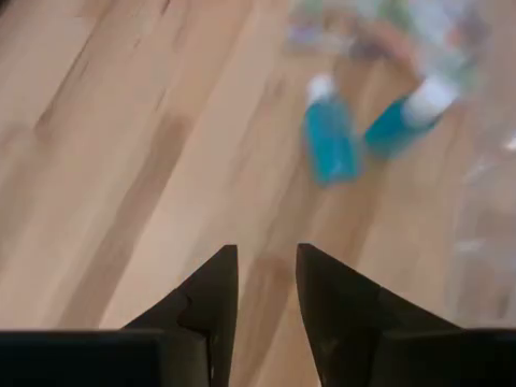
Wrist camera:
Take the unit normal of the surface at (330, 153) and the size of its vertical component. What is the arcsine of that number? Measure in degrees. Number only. 71
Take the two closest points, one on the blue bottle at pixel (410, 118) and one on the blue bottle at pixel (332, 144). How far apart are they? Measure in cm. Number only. 0.9
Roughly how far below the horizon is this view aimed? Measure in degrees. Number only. 76
